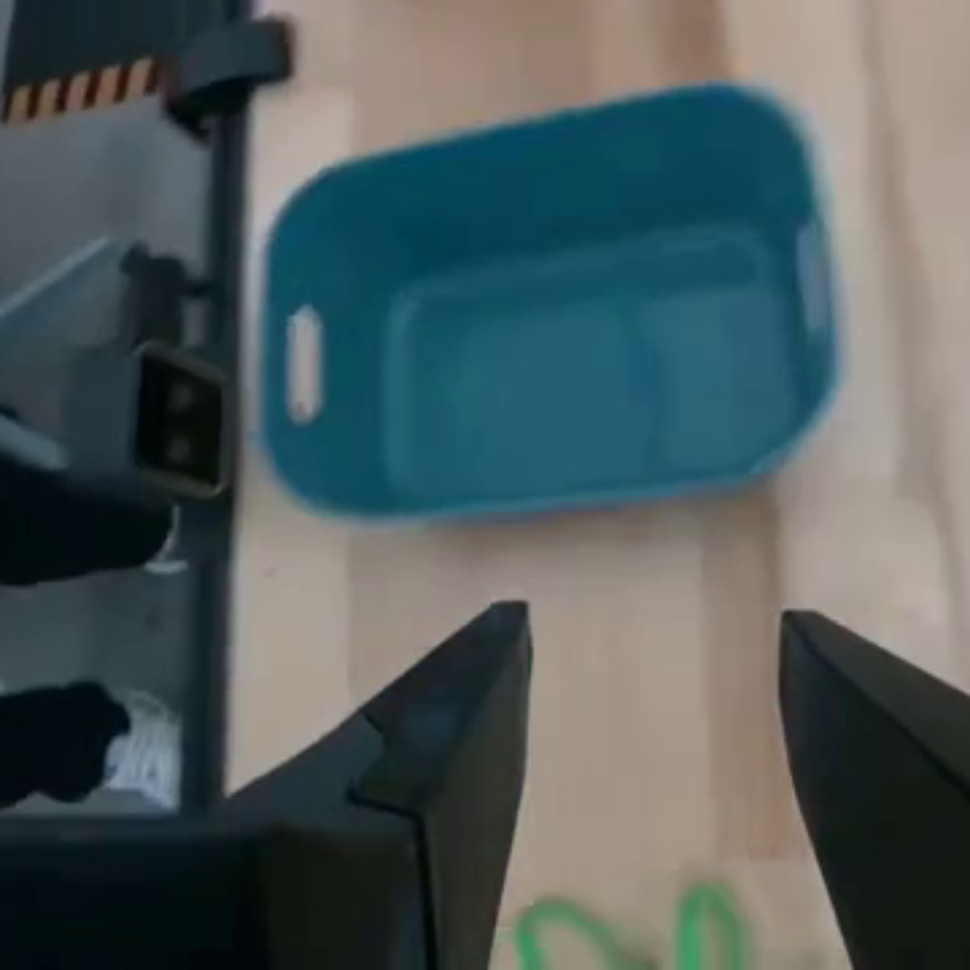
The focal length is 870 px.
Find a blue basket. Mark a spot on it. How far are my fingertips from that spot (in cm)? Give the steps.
Where the fingertips would meet: at (662, 638), depth ≈ 10.9 cm
Blue basket: at (553, 297), depth ≈ 28.7 cm
Forward = object depth − fingertip depth = 28.7 − 10.9 = 17.8 cm
Right of the fingertips ≈ -1.9 cm
Down from the fingertips ≈ -8.2 cm
Straight-line distance = √(forward² + right² + down²) = √(17.8² + (-1.9)² + (-8.2)²) = 19.7 cm
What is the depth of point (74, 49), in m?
1.558
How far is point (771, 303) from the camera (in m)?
0.267
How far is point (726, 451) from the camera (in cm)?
26.2
